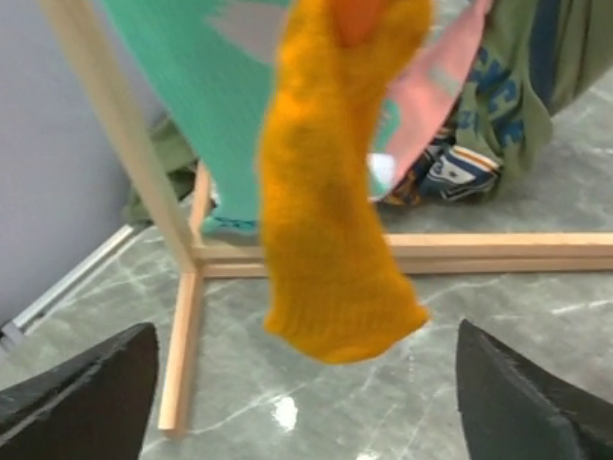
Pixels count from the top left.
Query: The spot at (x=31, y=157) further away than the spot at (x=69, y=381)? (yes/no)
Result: yes
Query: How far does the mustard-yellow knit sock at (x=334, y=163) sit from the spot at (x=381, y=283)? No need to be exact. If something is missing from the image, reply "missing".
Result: 2 inches
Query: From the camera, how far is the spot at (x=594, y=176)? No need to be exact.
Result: 20 inches
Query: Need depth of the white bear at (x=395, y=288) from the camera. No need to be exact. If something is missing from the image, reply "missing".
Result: missing
